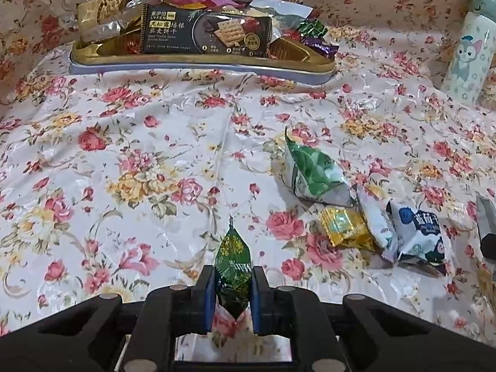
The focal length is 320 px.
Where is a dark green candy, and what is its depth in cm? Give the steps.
Position in the image: (233, 262)
Opposite edges: (215, 267), (251, 267)
Size in pixels = 251 - 215 = 36 px
Actual size ≈ 1.6 cm
Distance from the camera = focal length * actual size / size in pixels = 320 * 1.6 / 36 = 14.2 cm
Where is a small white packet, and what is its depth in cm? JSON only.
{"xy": [378, 226], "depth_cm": 20.7}
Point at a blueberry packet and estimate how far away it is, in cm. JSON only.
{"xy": [419, 235], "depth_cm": 20.4}
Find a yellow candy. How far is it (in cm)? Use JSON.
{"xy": [346, 228], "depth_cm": 20.6}
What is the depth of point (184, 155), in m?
0.257
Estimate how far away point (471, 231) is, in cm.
24.4
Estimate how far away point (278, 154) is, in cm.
27.1
